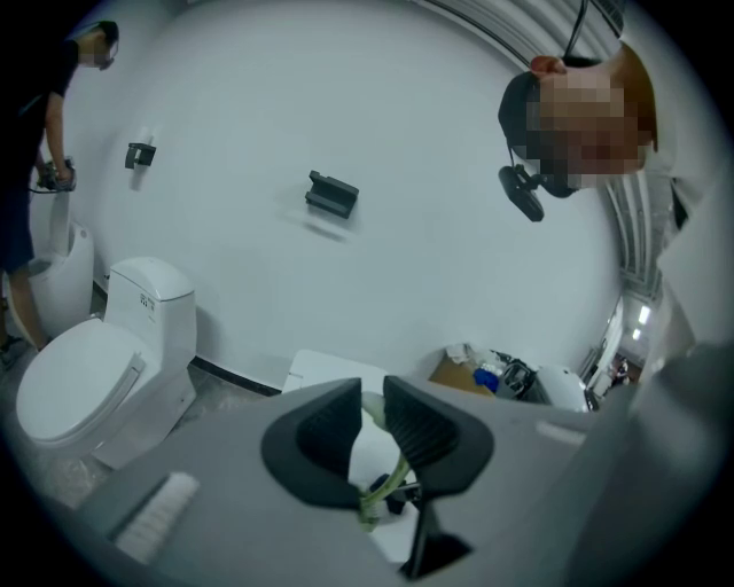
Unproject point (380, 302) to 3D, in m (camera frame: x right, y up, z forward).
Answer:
(0.043, -0.042, 0.730)

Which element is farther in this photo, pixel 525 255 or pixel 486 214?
pixel 525 255

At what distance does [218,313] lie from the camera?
66.9 cm

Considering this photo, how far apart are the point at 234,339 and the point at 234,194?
0.670 meters

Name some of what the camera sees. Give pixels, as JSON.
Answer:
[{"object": "thin green handle", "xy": [387, 486]}]

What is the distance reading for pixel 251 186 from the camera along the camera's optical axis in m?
0.534

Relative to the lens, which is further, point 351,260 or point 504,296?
point 504,296

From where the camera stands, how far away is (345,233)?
633 millimetres

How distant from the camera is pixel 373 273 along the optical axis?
0.690 meters

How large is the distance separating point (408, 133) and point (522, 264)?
0.843 metres

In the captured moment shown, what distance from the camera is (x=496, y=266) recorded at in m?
0.732

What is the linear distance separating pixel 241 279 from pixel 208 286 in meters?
0.200

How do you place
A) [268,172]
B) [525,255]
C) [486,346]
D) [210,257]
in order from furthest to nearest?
[486,346] → [525,255] → [210,257] → [268,172]

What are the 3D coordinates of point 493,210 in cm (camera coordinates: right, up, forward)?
(56.5, 37.5, 64.8)

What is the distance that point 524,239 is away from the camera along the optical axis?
0.703 m

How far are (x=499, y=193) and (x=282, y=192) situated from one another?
0.933m

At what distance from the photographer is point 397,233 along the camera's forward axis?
0.650 metres

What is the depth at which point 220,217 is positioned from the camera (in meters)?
0.549
